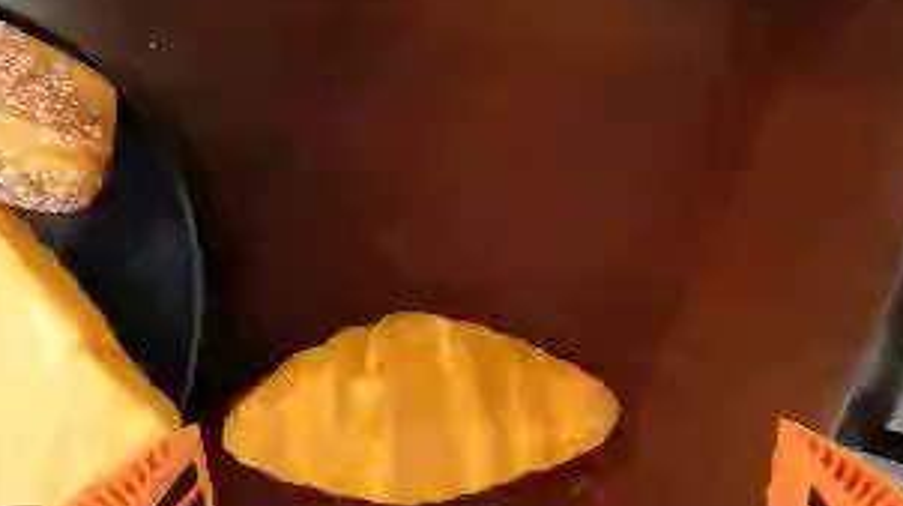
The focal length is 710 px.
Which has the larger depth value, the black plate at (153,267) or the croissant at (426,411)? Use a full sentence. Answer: When the black plate at (153,267) and the croissant at (426,411) are compared by camera distance, the farther is the black plate.
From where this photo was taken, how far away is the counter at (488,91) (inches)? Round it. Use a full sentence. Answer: The counter at (488,91) is at a depth of 12 in.
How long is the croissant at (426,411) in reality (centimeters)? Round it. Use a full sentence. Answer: The estimate for the length of the croissant at (426,411) is 14 cm.
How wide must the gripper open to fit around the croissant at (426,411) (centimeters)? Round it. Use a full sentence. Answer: The croissant at (426,411) is approximately 7 cm in width.
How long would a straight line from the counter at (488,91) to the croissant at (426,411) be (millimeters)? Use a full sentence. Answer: The counter at (488,91) and the croissant at (426,411) are 136 mm apart.
